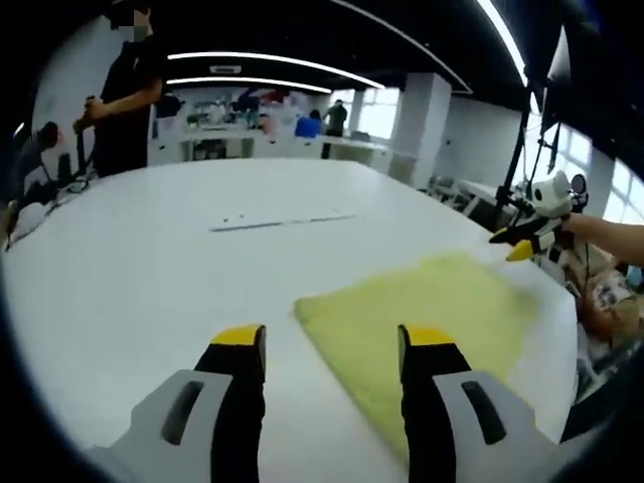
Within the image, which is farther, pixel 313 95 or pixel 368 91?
pixel 313 95

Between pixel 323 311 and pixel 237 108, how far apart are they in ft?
20.461

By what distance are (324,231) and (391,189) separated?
0.450 meters

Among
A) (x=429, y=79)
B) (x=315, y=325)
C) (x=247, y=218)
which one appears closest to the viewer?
(x=315, y=325)

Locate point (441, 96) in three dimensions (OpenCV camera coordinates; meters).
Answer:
(2.226, -2.847, 3.206)

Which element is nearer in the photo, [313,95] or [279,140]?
[279,140]

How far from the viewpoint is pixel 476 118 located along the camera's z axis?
10.735 feet

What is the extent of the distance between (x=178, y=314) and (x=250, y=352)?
156 millimetres

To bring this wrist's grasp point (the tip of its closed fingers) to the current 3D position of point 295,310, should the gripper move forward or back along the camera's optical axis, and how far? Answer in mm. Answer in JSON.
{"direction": "forward", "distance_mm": 87}

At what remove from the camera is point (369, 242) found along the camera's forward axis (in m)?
0.368

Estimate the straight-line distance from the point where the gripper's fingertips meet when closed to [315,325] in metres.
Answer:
0.080

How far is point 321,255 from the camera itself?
30.9cm

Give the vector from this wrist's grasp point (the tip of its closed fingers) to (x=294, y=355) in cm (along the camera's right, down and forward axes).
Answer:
(-3.0, 5.4, 4.1)

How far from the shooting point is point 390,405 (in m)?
0.127

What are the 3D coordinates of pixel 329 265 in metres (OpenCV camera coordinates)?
(-0.002, 0.039, 0.291)

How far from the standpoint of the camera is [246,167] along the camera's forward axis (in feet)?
2.223

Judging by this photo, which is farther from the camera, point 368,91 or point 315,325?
point 368,91

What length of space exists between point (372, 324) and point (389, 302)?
4.4 cm

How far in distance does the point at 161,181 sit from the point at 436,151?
4523mm

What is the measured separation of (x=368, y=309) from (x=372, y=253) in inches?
4.99

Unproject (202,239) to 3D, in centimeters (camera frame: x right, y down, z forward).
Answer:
(-19.7, 0.5, 28.6)

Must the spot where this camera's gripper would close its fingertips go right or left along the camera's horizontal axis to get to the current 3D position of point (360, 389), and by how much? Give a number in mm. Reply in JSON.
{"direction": "right", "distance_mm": 26}

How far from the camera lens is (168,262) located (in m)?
0.225

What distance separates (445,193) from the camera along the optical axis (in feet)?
9.364

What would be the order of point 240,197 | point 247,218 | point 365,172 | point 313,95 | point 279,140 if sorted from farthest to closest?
point 313,95, point 279,140, point 365,172, point 240,197, point 247,218

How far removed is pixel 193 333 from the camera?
0.156 meters

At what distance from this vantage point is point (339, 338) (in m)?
0.185
